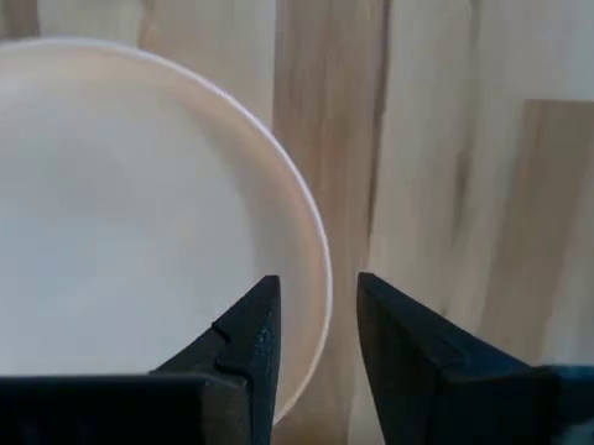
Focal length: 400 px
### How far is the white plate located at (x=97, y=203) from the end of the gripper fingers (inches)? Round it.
4 in, roughly.

